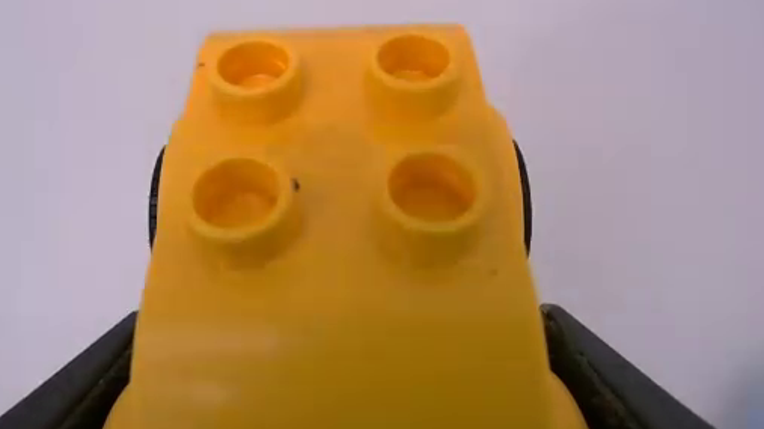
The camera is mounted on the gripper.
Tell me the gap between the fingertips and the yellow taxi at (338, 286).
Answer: ~3.6 centimeters
